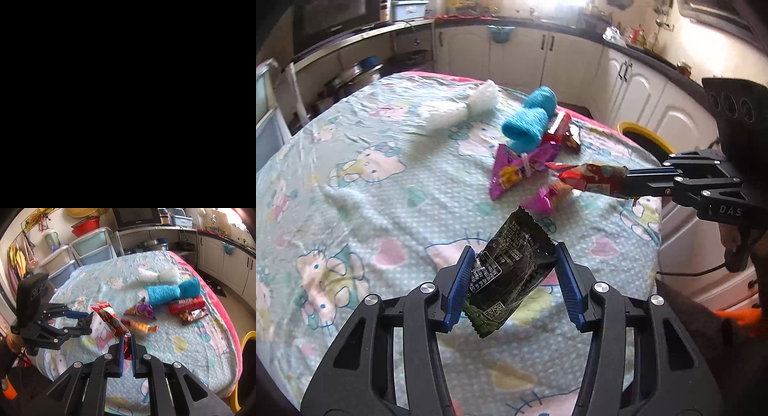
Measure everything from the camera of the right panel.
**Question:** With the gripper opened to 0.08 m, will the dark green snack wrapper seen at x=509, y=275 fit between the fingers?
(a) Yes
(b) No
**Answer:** (a)

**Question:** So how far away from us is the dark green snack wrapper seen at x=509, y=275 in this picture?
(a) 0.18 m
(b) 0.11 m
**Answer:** (b)

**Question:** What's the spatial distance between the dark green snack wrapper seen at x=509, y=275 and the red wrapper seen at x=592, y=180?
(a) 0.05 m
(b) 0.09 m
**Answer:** (b)

